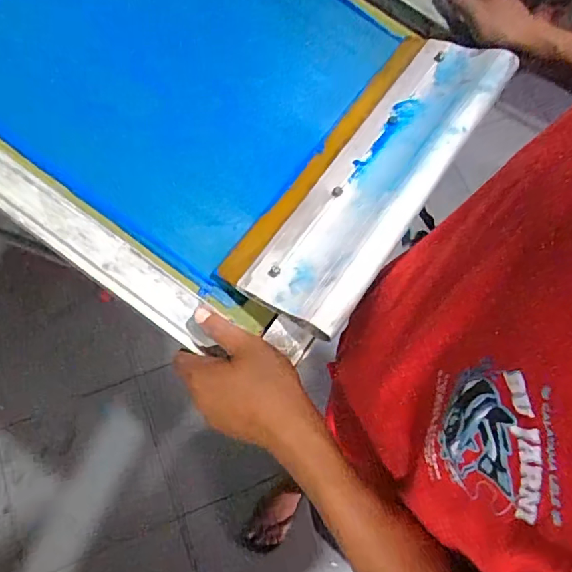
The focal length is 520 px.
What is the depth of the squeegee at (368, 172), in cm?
48.1
